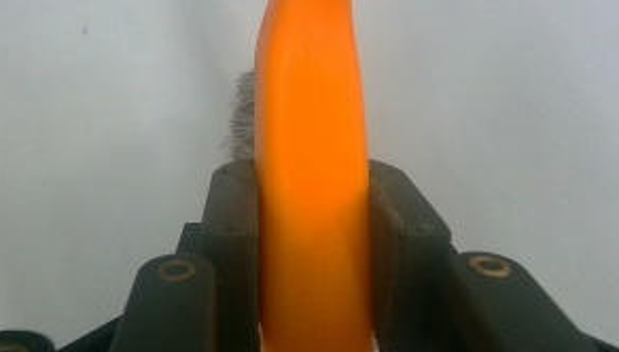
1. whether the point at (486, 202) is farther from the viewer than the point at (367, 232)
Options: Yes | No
Yes
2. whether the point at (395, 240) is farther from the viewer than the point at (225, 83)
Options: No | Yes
No
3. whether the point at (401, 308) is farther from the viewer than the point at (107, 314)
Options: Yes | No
No
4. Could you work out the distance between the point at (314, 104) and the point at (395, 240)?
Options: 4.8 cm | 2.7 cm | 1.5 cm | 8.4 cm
2.7 cm
